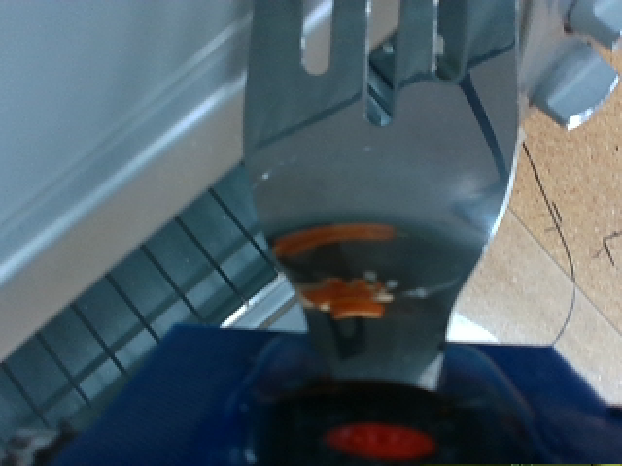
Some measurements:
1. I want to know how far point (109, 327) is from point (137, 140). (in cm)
Point (137, 140) lies at a distance from point (109, 327) of about 12.9 centimeters.
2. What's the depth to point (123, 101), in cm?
Point (123, 101) lies at roughly 13.6 centimeters from the camera.
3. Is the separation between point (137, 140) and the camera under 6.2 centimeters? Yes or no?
no
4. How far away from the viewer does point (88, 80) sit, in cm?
The range from the camera to point (88, 80) is 13.6 centimeters.
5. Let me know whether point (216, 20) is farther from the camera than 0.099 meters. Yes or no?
yes
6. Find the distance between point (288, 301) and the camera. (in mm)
The distance from the camera to point (288, 301) is 290 millimeters.
